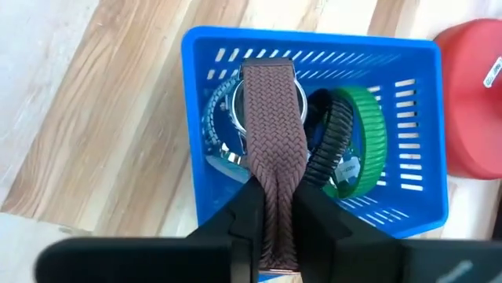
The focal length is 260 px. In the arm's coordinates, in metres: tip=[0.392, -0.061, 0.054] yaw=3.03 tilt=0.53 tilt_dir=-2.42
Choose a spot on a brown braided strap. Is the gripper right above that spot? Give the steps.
Brown braided strap: pixel (271, 126)
Going straight down, the gripper lands at: (231, 173)
Offset right in the picture ≈ -0.008 m (measured in the arm's xy plane; from this camera angle, the point appears right of the landing spot)
Offset up in the picture ≈ 0.024 m
Picture right, in the arm's axes = (cos(yaw), sin(yaw)) = (cos(3.03), sin(3.03)) = (-0.994, 0.111)
Picture up, in the arm's axes = (-sin(yaw), cos(yaw)) = (-0.111, -0.994)
Move = offset right × picture right + offset up × picture up = -0.008 × (-0.994, 0.111) + 0.024 × (-0.111, -0.994) = (0.005, -0.025) m
Goal = tip + move = (0.392, -0.061) + (0.005, -0.025) = (0.397, -0.086) m
Length of the move = √(0.005² + (-0.025)²) = 0.025 m
Lined up (within 0.02 m)? 0.025 ≥ 0.02, so no
